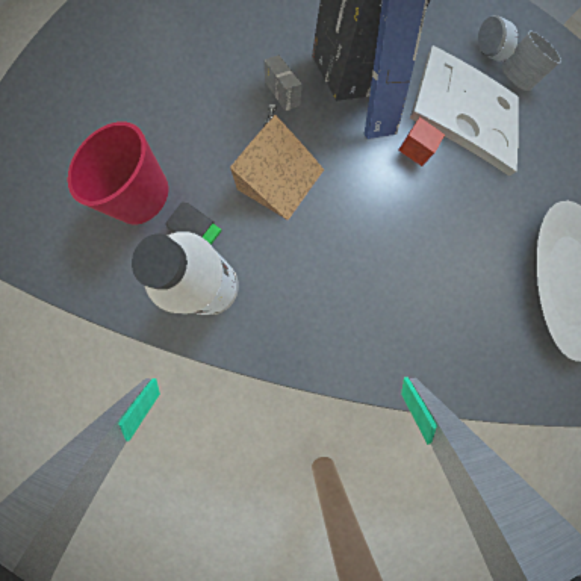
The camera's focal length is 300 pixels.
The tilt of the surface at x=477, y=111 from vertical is 89 degrees.
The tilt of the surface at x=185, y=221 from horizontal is 0 degrees.
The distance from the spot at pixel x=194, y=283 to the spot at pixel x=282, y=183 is 15 centimetres.
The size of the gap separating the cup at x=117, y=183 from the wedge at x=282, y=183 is 7 centimetres.
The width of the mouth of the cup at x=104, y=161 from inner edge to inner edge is 8 centimetres.
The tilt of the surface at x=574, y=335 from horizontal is 22 degrees.
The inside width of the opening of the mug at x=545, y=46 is 7 centimetres.
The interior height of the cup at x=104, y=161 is 8 centimetres.
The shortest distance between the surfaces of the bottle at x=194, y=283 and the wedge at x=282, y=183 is 7 centimetres.
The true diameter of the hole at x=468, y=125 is 4 centimetres.
